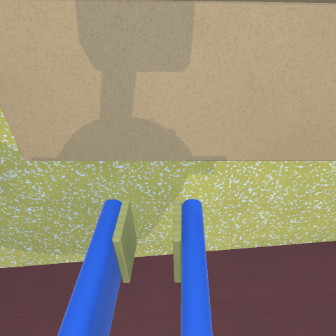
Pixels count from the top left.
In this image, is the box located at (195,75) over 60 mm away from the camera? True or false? true
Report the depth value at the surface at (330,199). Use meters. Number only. 0.248
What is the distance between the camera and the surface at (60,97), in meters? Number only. 0.158
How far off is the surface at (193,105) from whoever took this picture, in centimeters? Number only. 15.8
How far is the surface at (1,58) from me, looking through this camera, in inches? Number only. 5.8
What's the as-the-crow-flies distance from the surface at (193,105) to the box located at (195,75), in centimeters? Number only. 1.8
